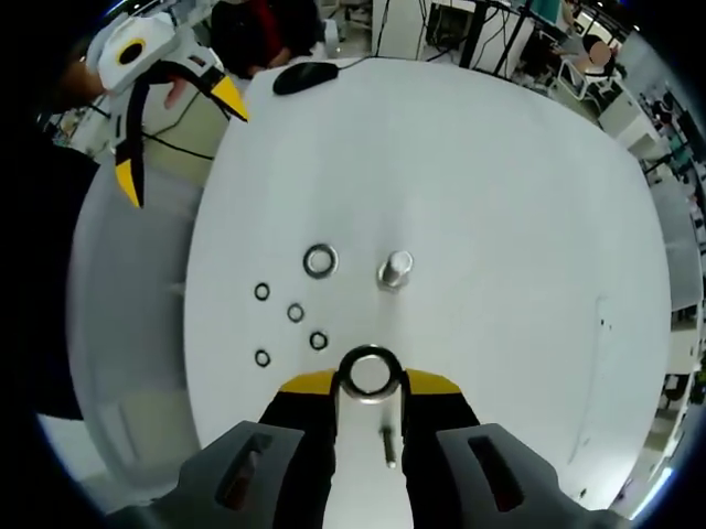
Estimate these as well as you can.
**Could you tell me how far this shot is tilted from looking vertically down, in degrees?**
approx. 12 deg

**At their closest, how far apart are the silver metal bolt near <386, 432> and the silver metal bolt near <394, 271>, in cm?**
approx. 13.8 centimeters

